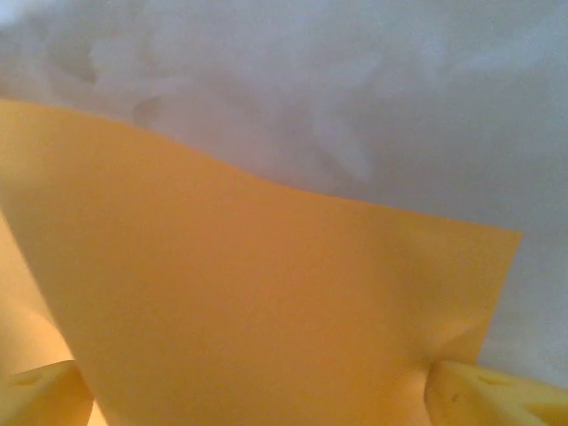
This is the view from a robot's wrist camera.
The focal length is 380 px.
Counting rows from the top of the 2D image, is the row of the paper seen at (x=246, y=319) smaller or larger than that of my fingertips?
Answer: smaller
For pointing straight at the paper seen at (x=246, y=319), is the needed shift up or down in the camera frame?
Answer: up
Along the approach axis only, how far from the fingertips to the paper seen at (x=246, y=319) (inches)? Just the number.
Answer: 0.4
